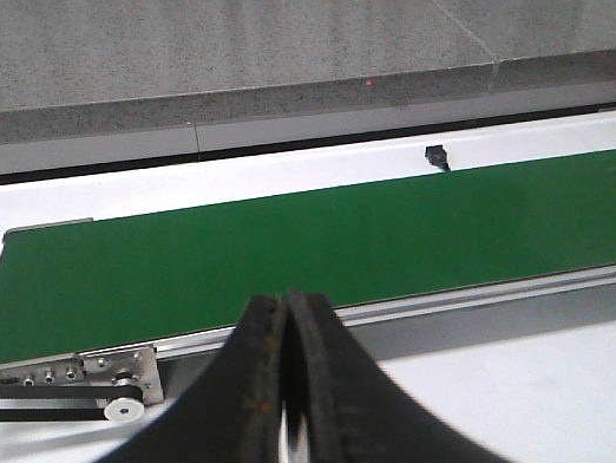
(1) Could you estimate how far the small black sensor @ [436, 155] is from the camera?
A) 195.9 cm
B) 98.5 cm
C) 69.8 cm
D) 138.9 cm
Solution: C
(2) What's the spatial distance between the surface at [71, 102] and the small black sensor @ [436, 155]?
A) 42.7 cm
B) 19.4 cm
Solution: A
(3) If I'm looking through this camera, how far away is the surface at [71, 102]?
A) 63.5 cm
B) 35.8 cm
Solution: A
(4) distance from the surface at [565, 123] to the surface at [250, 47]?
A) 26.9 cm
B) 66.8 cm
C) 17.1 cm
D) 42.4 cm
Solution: D
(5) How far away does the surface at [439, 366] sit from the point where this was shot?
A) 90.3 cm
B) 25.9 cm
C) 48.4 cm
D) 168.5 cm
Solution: C
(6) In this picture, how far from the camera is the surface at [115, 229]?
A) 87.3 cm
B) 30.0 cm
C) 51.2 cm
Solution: C
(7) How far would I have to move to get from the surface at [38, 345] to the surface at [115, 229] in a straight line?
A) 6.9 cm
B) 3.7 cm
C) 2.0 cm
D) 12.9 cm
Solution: D
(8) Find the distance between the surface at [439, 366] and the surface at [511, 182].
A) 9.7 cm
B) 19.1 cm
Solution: B
